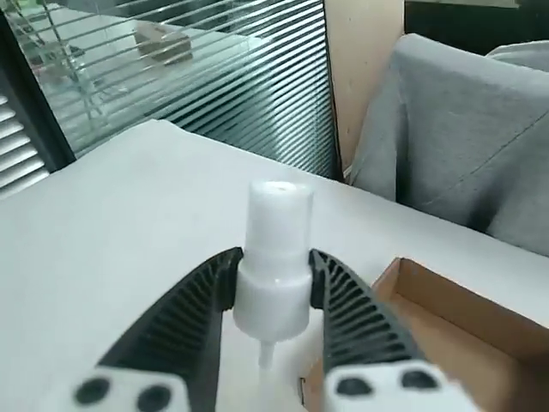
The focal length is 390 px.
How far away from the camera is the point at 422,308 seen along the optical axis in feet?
1.26

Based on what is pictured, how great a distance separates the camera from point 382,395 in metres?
0.07

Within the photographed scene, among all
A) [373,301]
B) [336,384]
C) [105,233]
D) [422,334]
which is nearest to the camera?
[336,384]

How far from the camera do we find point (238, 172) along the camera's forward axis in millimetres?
593

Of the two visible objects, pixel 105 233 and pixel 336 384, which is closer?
pixel 336 384

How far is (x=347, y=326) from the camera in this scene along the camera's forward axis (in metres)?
0.09

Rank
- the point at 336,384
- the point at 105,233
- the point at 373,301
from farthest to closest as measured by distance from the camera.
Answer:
1. the point at 105,233
2. the point at 373,301
3. the point at 336,384

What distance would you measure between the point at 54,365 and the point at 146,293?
10.5cm

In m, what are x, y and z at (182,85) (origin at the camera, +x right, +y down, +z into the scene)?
(-0.220, -0.266, 0.854)

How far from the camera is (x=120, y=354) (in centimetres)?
8.2

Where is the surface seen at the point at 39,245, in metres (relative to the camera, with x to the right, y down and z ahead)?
(-0.311, 0.051, 0.497)

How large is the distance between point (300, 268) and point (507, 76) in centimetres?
34.4

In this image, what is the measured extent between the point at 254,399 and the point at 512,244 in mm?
338

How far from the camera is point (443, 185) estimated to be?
47.7cm

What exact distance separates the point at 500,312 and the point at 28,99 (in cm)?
68.3

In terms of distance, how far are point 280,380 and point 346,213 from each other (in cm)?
23.4

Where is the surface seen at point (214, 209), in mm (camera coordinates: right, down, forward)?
(-93, 5, 528)

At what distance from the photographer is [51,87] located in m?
0.65

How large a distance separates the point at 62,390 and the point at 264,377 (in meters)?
0.31

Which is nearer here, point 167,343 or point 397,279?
point 167,343

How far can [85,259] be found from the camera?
0.47 metres

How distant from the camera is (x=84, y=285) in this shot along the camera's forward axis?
443 mm

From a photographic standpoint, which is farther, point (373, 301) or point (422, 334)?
point (422, 334)
